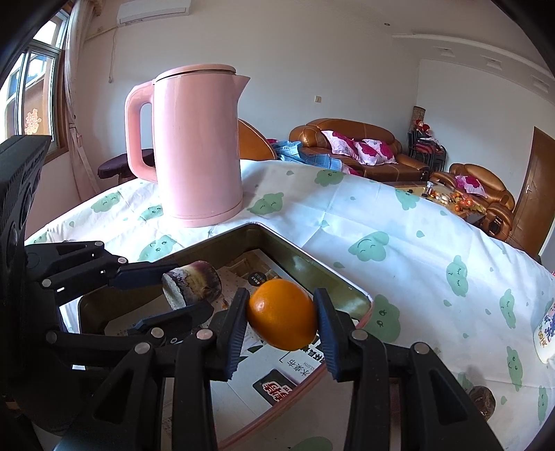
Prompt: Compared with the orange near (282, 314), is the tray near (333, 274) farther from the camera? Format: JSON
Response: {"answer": true}

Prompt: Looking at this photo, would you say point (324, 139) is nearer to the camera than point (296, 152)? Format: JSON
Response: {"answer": false}

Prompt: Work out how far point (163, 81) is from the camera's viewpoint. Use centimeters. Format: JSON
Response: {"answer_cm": 18.5}

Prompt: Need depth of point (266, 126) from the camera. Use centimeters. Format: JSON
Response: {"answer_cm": 230.5}

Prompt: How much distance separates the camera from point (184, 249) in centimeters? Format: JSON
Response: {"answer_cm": 17.7}

